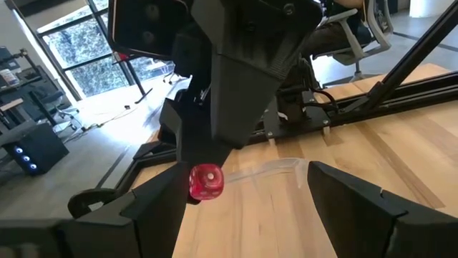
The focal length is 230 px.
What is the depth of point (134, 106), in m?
4.05
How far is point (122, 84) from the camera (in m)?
4.36
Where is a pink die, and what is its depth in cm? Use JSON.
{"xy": [205, 176], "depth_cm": 11.2}
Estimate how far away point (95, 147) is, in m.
3.02
